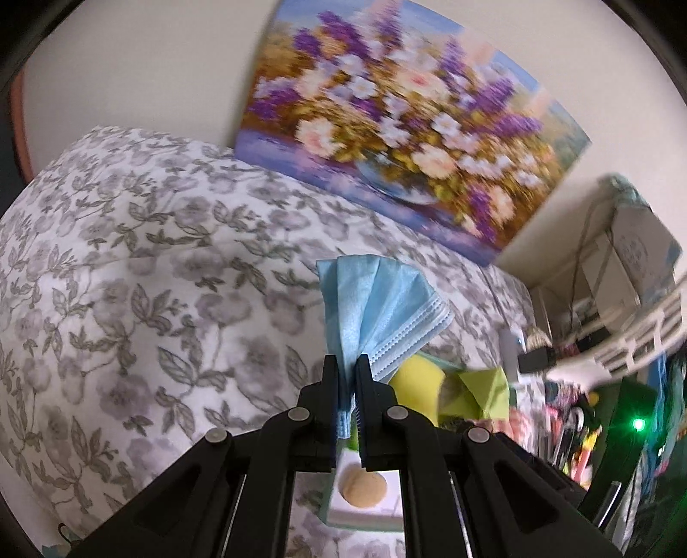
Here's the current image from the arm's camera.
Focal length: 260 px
farther item, the spot at <563, 299> vs the spot at <497, 174>: the spot at <563, 299>
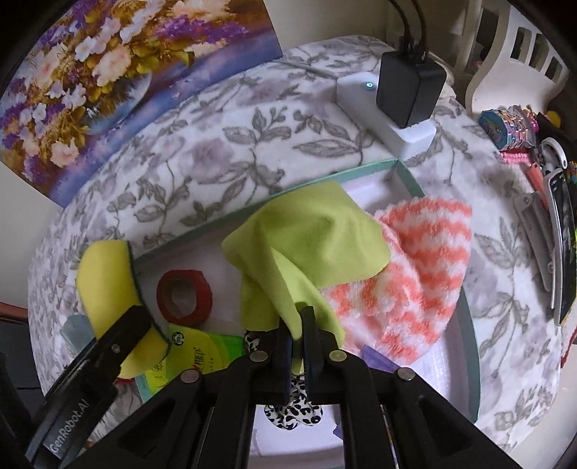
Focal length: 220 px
farther item, the spot at <286, 167> vs the spot at <216, 346>: the spot at <286, 167>
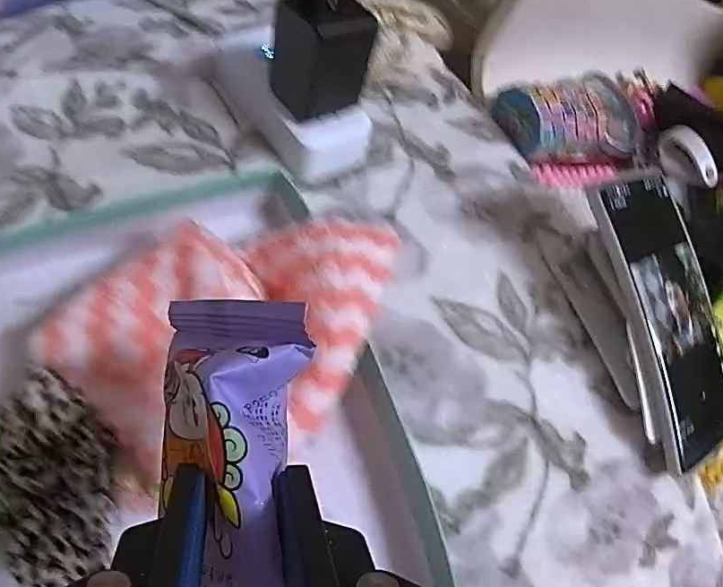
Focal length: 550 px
farther item, the spot at <660, 558> vs the spot at <147, 333>: the spot at <660, 558>
